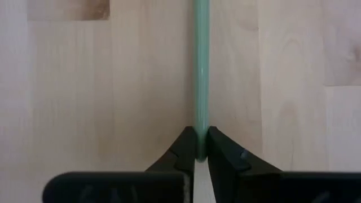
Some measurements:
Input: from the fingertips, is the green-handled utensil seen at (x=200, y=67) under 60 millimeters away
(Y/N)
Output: Y
